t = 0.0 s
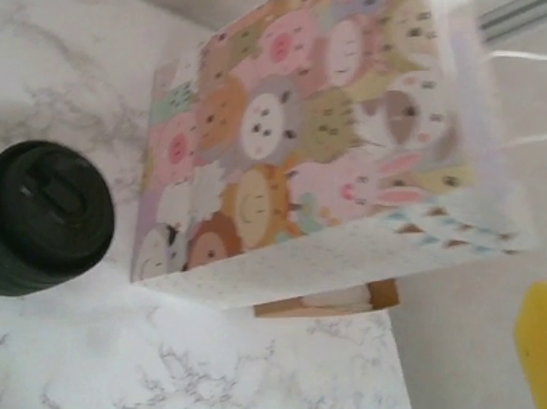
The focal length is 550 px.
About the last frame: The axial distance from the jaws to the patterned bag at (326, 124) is 9.3 inches.
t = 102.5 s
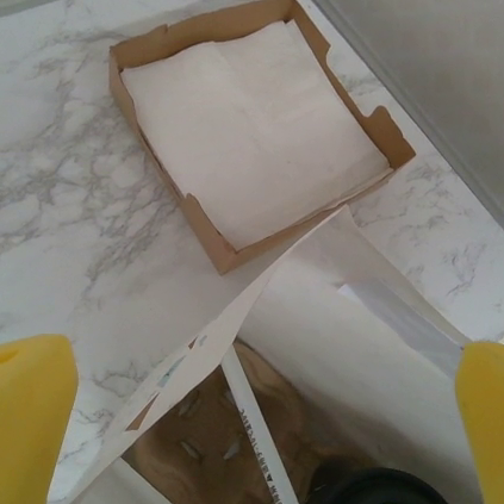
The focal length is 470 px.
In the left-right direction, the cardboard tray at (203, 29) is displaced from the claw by 2.5 inches left.
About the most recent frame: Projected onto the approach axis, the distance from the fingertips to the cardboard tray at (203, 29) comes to 15.7 inches.
